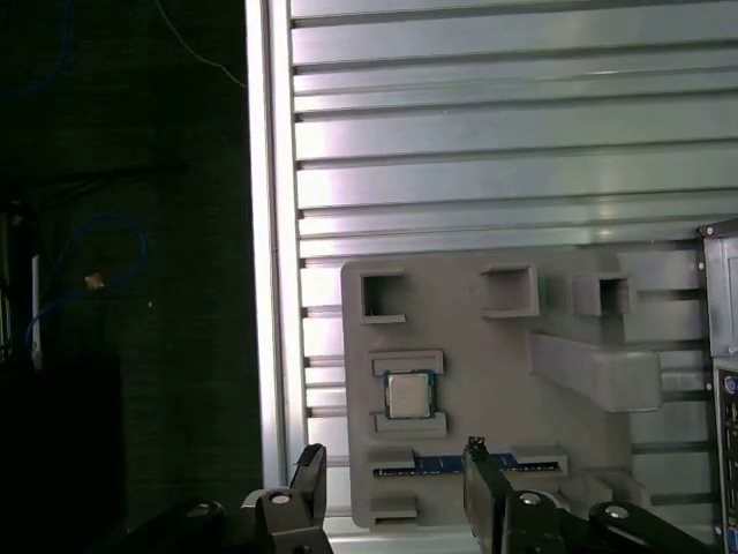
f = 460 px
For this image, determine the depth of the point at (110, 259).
roughly 124.8 cm
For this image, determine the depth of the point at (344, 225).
roughly 37.0 cm
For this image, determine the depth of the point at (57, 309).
roughly 124.1 cm
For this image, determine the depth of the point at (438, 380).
roughly 35.5 cm
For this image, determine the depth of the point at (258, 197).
roughly 37.1 cm
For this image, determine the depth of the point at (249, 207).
roughly 123.8 cm
